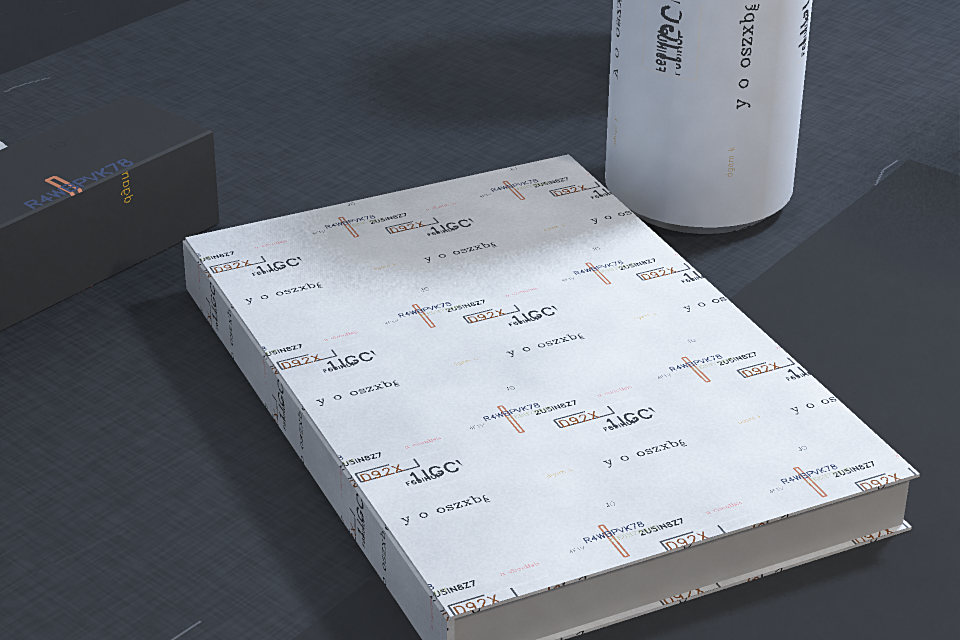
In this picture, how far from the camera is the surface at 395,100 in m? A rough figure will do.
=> 0.78
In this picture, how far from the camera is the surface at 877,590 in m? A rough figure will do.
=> 0.53
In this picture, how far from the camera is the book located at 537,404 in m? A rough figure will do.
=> 0.57
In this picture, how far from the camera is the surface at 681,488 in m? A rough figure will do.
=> 0.54
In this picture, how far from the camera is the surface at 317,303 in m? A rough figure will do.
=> 0.62
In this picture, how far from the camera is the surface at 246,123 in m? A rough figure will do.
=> 0.76
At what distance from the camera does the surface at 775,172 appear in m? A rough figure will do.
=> 0.69
